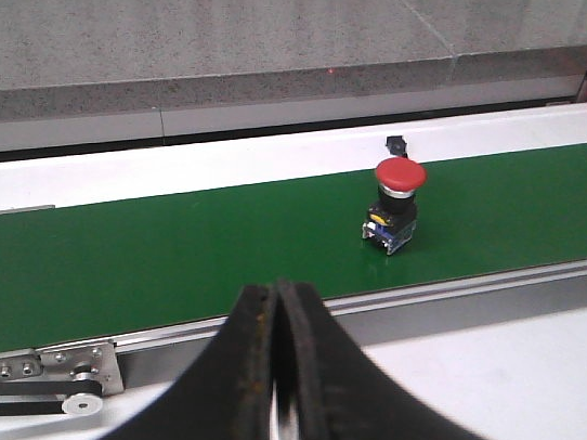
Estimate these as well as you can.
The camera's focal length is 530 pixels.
Question: What depth would a depth sensor at the camera report for pixel (222, 236) (millimeters)?
Answer: 457

Question: Which of pixel (68, 129) or pixel (302, 8) is the shorter distance from the camera?
Answer: pixel (68, 129)

Question: Need depth of pixel (352, 431) from the camera. Give it in millimeters.
Answer: 65

Question: How far from the camera would you say pixel (510, 374) is (millimeters)?
Answer: 450

